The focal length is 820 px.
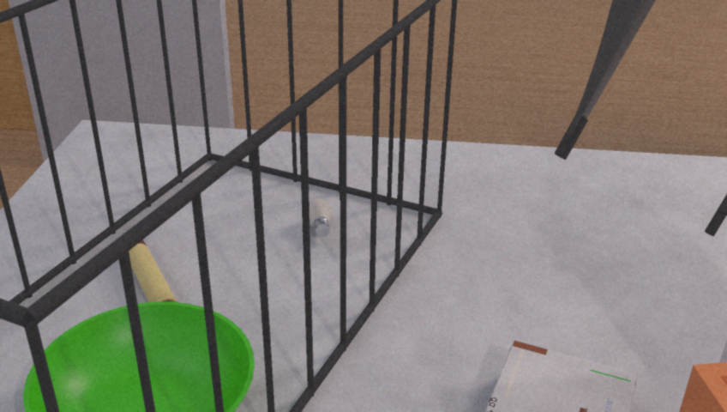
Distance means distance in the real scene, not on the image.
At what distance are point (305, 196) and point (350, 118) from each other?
185.3cm

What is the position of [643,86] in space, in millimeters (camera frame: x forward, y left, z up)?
(2487, -854, 365)

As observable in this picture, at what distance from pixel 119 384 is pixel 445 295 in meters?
0.232

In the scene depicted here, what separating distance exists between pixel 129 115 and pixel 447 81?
142.9cm

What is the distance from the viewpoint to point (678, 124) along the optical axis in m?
2.260

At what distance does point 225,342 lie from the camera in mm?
510

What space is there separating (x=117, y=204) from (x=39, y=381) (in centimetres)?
43.6

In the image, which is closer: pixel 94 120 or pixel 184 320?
pixel 184 320

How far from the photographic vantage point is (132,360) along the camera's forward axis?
1.697 ft

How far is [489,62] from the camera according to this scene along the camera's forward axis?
2.638 meters

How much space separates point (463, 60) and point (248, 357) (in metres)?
2.269

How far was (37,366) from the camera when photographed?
0.267 meters

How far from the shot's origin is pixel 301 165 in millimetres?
418

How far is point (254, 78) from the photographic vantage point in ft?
8.199

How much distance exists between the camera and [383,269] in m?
0.618

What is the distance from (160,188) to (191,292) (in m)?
0.144

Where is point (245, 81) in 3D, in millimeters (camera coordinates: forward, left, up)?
(698, 101, 106)

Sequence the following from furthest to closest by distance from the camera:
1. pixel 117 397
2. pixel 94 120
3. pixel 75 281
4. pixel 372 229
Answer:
pixel 94 120
pixel 372 229
pixel 117 397
pixel 75 281

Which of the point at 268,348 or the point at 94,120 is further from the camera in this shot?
the point at 94,120

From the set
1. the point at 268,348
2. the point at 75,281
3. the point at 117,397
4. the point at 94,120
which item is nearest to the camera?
the point at 75,281

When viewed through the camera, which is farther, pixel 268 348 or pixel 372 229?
pixel 372 229

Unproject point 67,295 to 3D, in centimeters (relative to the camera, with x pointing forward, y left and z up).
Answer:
(26.9, 9.8, -3.0)

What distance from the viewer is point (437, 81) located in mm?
2495
